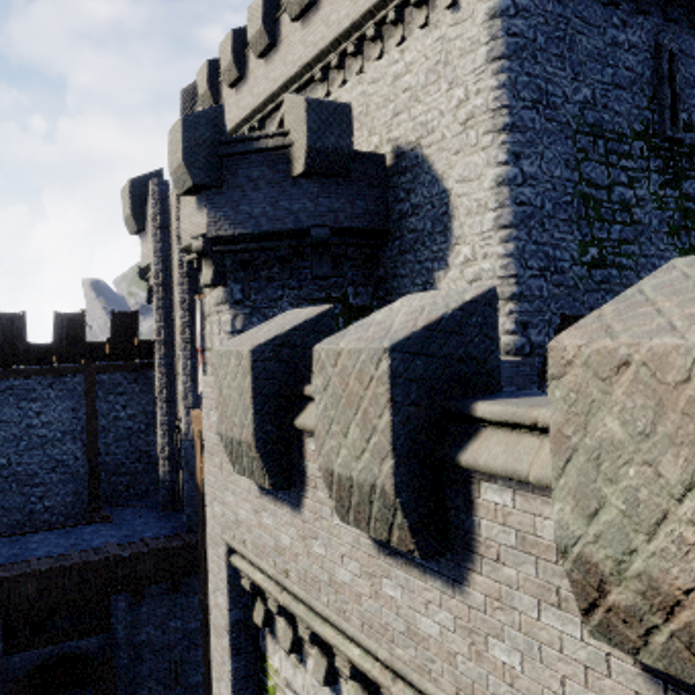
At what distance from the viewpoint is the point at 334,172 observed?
54.1 ft

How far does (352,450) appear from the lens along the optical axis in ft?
19.4

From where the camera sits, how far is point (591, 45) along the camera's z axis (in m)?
15.2

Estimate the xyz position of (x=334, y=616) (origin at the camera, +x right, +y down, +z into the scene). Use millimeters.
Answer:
(-171, 2978, 7355)

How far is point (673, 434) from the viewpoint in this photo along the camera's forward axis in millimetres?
3278

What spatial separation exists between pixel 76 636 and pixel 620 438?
680 inches

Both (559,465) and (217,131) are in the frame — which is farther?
(217,131)

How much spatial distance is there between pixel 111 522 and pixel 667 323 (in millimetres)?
20238

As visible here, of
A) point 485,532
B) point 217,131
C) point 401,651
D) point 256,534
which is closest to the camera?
point 485,532

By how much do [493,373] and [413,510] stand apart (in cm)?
142

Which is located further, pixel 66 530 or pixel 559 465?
pixel 66 530

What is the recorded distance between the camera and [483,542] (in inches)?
207

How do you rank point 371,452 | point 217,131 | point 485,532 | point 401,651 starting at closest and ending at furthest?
point 485,532 < point 371,452 < point 401,651 < point 217,131

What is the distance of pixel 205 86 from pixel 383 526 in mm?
25974

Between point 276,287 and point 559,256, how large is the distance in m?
7.10

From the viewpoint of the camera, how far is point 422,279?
1655cm

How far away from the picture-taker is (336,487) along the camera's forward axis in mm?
6363

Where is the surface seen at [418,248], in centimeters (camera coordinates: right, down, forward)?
(174, -252, 1665)

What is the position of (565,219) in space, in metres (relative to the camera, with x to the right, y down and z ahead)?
(4.76, -2.84, 14.71)

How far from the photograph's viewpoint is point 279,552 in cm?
870

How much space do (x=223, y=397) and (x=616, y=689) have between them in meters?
5.83

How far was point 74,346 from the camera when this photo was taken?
24.2m

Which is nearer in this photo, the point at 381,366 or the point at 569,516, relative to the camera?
the point at 569,516
